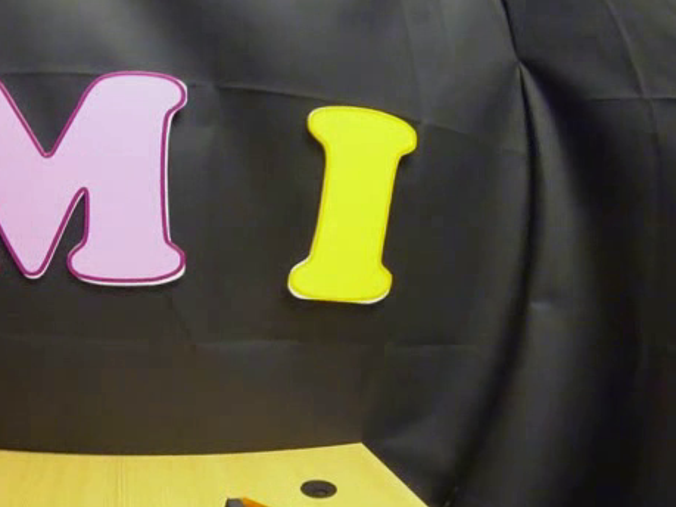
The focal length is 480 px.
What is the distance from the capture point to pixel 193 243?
0.594 metres

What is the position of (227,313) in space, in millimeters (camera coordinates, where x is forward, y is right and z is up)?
(631, -150, -92)

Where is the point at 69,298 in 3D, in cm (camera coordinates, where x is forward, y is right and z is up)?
(52.6, -33.5, -6.3)

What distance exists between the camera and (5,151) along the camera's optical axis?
1.503 feet

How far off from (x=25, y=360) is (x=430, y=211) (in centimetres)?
64.7

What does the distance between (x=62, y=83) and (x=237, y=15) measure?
0.267m

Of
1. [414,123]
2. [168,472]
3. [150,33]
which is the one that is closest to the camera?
[150,33]

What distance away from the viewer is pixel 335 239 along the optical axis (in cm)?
67.5

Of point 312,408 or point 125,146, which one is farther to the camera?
point 312,408

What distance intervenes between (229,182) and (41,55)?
30.9 centimetres

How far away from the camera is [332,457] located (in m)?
0.717

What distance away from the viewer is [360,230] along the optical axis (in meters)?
0.689

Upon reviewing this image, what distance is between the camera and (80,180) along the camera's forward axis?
50.9 cm

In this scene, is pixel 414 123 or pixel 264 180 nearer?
pixel 264 180

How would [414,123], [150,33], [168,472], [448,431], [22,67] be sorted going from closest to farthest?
[22,67] → [150,33] → [168,472] → [414,123] → [448,431]

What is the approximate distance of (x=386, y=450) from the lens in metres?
0.801

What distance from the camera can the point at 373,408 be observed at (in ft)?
2.529

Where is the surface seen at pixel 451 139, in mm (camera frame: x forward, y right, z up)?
(756, 204, 205)

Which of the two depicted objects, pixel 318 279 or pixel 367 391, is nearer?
pixel 318 279

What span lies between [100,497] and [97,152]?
514 mm

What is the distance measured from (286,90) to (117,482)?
0.659m

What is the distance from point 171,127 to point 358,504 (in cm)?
61.7

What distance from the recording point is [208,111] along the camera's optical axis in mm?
582
